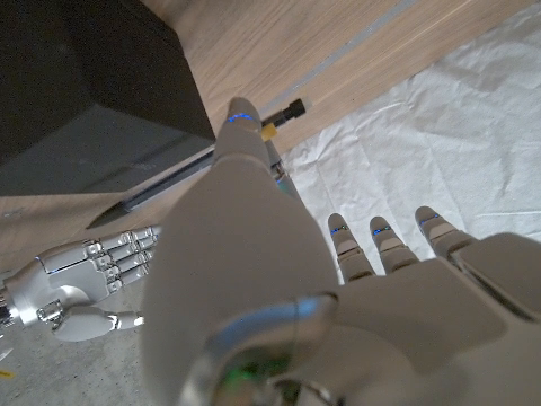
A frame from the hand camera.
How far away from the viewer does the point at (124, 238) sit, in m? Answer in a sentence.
In this image, the depth of the point at (124, 238) is roughly 0.437 metres.
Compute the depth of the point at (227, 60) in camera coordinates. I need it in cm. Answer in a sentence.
The point at (227, 60) lies at roughly 23.3 centimetres from the camera.
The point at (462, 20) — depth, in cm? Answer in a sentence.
The camera is separated from the point at (462, 20) by 32.8 centimetres.
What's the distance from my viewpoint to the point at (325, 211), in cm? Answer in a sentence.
In this image, the depth of the point at (325, 211) is roughly 61.2 centimetres.
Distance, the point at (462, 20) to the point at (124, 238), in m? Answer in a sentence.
The estimated distance from the point at (124, 238) to the point at (462, 20) is 0.587 metres.
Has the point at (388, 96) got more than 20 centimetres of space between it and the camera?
Yes
